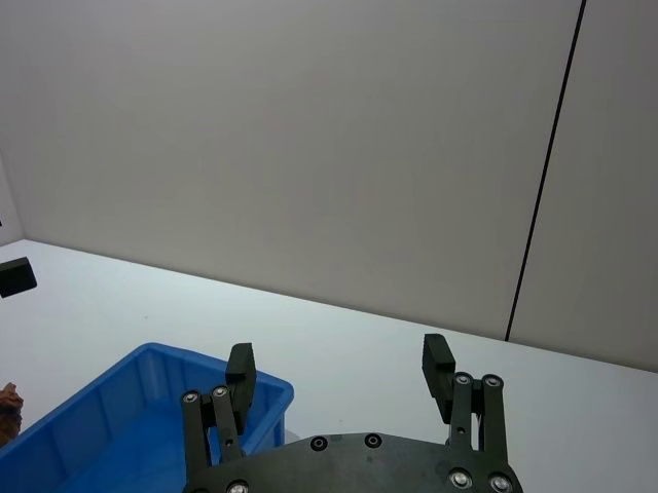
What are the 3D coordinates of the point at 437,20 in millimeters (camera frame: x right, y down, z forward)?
(126, -260, 460)

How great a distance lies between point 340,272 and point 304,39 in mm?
330

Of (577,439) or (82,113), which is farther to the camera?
(82,113)

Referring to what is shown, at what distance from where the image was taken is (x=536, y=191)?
488mm

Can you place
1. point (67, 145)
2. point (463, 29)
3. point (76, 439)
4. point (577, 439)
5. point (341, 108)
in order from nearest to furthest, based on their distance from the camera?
point (76, 439)
point (577, 439)
point (463, 29)
point (341, 108)
point (67, 145)

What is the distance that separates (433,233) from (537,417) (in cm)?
24.9

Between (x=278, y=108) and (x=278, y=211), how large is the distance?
0.151 m

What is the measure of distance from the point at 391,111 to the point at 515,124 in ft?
0.487

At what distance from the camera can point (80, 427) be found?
1.166ft

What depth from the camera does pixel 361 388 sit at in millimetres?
475

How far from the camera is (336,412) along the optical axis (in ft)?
1.448

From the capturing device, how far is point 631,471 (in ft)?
1.253

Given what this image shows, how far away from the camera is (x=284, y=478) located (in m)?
0.096

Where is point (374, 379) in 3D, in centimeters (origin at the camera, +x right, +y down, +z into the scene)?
(5.7, 16.1, 48.9)

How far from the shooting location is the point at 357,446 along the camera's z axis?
0.336 ft

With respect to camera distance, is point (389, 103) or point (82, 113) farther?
point (82, 113)

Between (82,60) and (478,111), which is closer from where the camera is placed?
(478,111)

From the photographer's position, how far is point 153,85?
62.2 centimetres

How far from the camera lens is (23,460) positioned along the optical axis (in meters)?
0.311

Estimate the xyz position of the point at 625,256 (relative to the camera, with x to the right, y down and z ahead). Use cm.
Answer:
(35.5, 1.1, 47.7)

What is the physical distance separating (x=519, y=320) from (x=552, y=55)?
1.090 ft

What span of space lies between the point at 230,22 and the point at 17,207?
2.112 feet

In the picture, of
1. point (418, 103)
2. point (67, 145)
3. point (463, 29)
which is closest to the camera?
point (463, 29)
